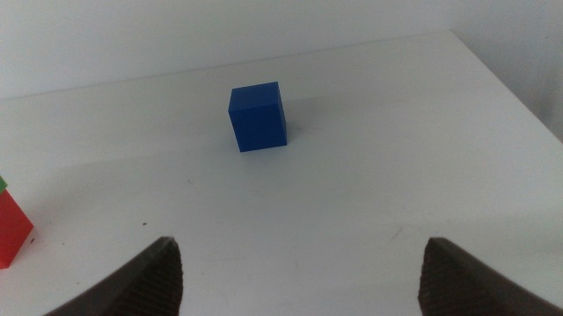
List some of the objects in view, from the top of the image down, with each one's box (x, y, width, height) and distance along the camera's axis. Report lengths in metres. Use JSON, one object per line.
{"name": "blue cube", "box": [228, 82, 59, 70], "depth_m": 0.396}
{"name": "red block", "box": [0, 190, 33, 79], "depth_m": 0.354}

